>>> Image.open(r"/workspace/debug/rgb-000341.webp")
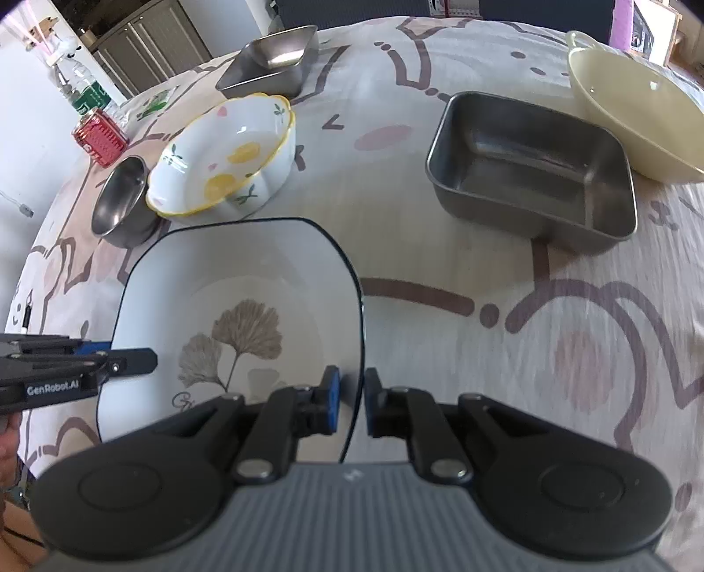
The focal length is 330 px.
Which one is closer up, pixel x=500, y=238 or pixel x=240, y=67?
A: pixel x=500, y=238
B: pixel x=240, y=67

A

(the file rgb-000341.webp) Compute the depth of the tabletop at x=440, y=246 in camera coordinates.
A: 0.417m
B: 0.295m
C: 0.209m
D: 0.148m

C

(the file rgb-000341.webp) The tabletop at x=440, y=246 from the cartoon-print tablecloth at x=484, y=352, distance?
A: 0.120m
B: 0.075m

B

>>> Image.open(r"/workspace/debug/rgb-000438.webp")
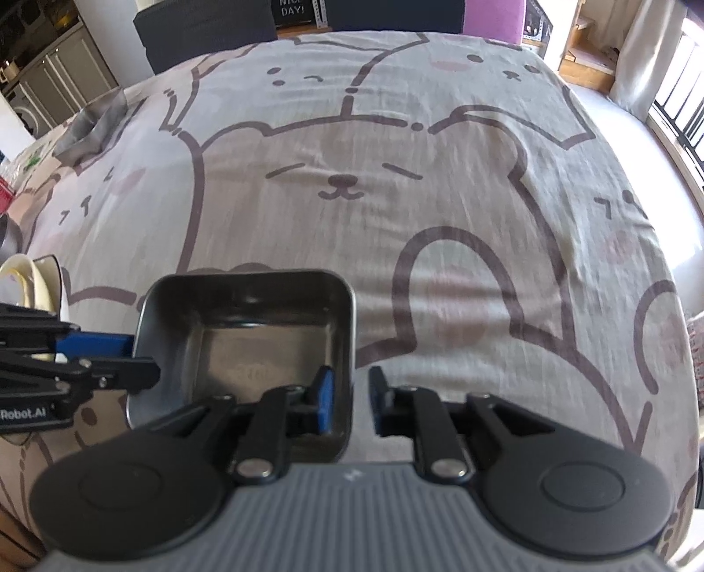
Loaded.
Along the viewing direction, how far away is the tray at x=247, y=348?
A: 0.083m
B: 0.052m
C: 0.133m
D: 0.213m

D

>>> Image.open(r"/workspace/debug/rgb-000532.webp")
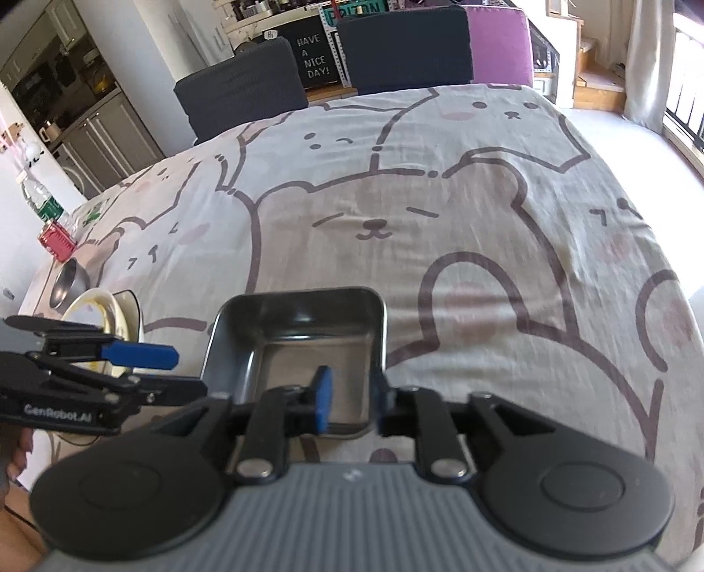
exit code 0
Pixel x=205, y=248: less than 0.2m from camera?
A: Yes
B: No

B

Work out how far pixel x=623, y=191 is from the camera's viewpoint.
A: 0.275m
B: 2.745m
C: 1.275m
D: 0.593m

A

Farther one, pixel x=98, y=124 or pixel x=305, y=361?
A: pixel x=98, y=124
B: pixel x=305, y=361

A

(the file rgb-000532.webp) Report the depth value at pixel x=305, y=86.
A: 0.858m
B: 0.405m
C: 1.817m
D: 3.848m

C

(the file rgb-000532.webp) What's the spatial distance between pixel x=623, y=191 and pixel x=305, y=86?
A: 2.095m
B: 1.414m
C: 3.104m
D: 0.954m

A

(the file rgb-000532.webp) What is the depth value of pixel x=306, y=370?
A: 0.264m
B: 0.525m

A

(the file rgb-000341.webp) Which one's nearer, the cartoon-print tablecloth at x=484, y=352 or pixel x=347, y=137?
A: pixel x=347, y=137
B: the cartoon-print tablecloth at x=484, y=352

B

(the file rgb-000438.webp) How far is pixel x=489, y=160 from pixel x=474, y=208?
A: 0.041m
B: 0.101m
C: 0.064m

C

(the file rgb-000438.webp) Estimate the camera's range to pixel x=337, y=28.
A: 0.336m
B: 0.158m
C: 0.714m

C

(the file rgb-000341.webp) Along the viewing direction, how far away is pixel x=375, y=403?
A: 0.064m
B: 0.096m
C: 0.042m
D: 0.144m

B

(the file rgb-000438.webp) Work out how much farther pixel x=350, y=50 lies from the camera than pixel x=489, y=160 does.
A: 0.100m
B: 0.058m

A

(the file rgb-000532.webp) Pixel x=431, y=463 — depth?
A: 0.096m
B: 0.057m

B

